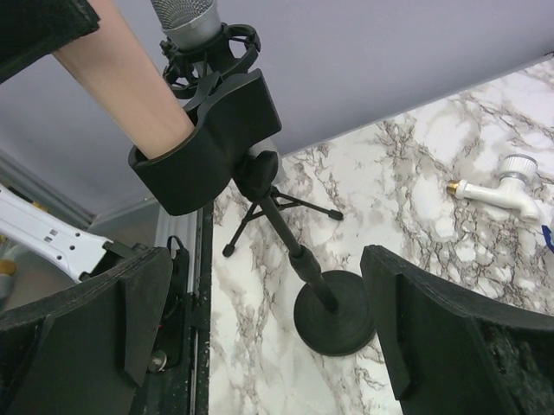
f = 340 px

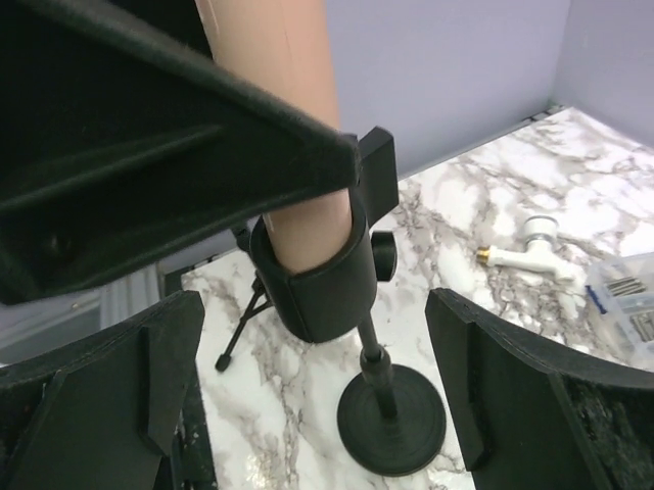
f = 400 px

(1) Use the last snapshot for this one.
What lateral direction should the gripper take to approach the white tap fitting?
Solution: Right.
